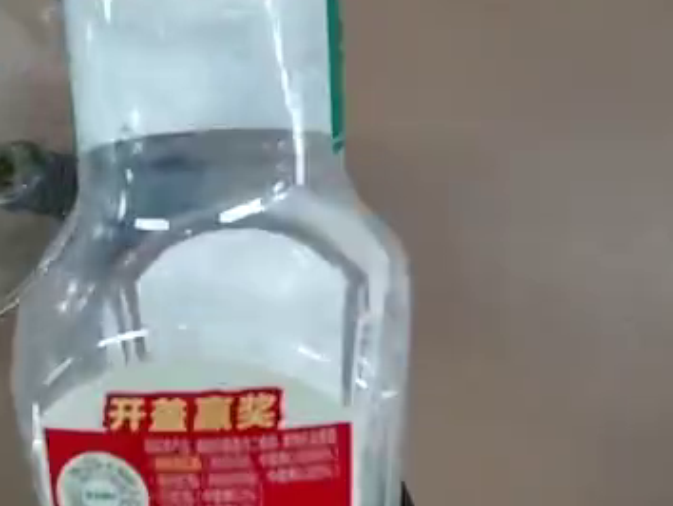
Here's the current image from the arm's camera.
<question>Check whether point (160, 398) lies at a greater depth than point (466, 375).</question>
<answer>No.</answer>
<question>Could you estimate how far point (253, 301) is from the camera?</question>
<answer>9.7cm.</answer>
<question>Tell me the distance from the viewpoint to point (487, 136).</question>
<answer>57.5cm.</answer>
<question>Depth of point (164, 408) from the viewer?</question>
<answer>9.4cm.</answer>
<question>Guess how far point (611, 442) is from the lens.</question>
<answer>56.3cm.</answer>
